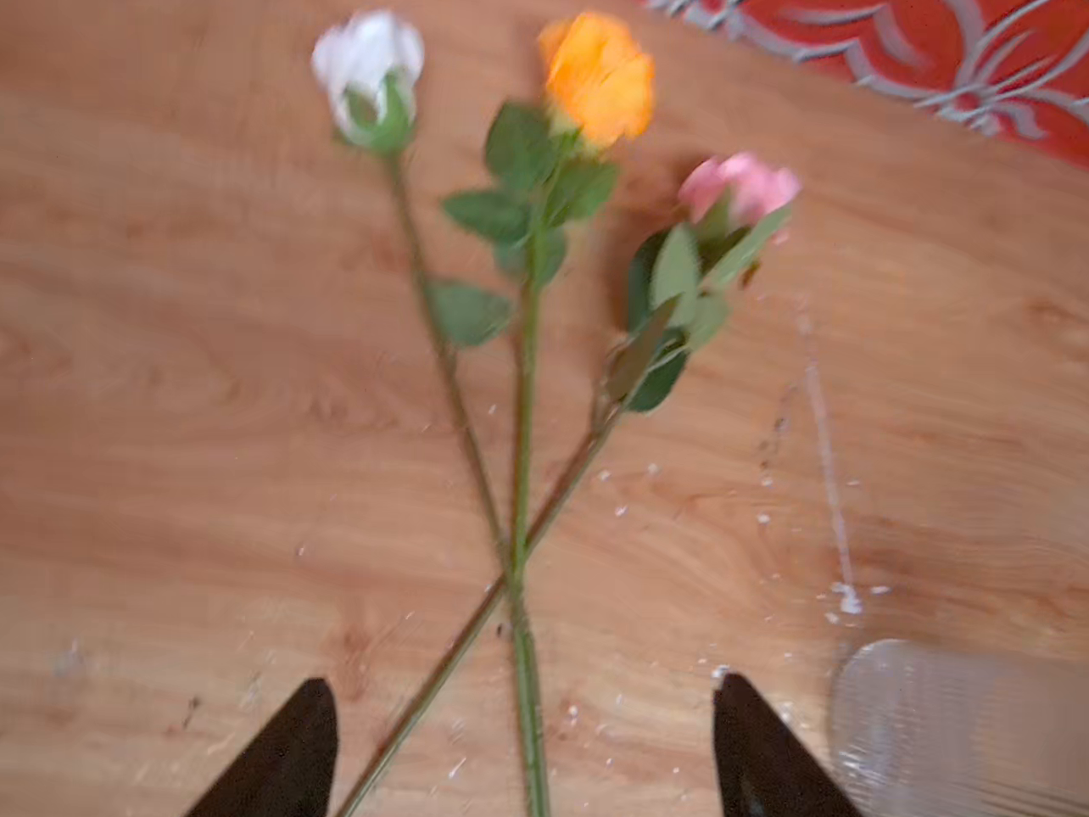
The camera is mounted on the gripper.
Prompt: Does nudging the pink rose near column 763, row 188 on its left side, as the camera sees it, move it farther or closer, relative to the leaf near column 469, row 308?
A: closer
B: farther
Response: B

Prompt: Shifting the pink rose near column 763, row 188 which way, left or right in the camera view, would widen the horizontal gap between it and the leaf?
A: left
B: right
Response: B

